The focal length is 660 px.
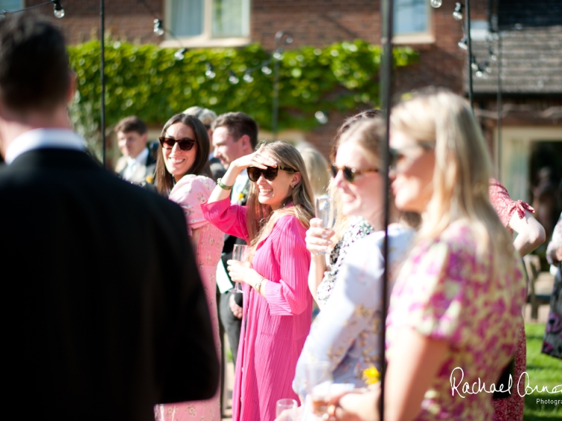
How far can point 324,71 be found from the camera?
444 inches

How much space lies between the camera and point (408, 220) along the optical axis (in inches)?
84.9

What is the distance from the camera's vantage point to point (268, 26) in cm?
1150

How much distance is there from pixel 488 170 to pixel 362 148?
534 millimetres

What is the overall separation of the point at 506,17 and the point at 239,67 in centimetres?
471

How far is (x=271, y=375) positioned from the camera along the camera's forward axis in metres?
3.08

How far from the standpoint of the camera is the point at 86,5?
39.5ft

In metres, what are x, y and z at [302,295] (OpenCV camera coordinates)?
(0.10, 0.39, 2.99)

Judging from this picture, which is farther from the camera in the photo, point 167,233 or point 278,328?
point 278,328

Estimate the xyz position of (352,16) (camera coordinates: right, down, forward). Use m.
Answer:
(1.22, -3.30, 11.21)

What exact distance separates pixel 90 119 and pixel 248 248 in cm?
947

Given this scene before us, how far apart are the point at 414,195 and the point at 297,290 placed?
4.71 ft

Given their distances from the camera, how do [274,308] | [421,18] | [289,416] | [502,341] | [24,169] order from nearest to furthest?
[24,169], [502,341], [289,416], [274,308], [421,18]

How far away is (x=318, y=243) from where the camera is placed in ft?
8.76

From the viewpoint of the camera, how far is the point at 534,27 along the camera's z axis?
11091mm

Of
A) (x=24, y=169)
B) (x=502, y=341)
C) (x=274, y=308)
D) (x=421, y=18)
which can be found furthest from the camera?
(x=421, y=18)

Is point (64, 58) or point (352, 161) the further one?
point (352, 161)

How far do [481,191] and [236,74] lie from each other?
32.3 ft

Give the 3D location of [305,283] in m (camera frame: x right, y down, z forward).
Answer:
(0.11, 0.33, 3.03)

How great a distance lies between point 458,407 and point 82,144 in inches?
43.2

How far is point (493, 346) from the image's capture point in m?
1.59

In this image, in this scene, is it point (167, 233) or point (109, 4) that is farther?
point (109, 4)

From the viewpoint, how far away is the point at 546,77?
405 inches
